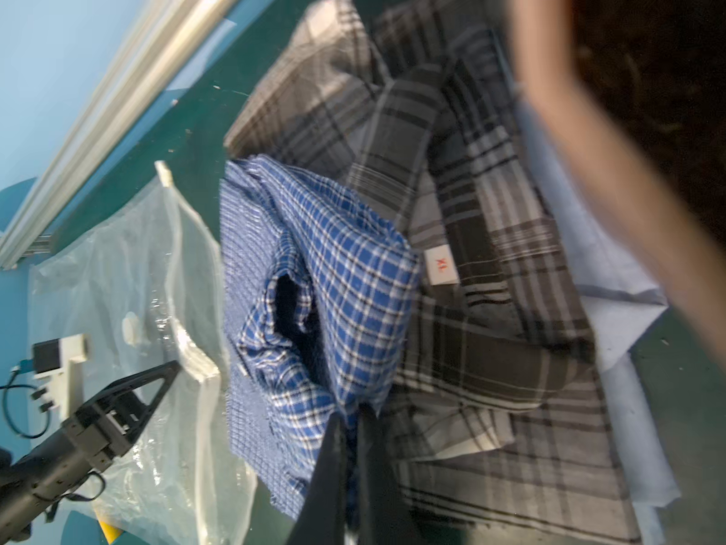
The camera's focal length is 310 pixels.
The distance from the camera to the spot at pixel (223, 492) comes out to 36.6 cm.
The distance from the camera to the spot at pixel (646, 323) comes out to 15.9 cm.
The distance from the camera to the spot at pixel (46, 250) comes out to 65.0 cm.
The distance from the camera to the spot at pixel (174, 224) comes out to 37.0 cm.
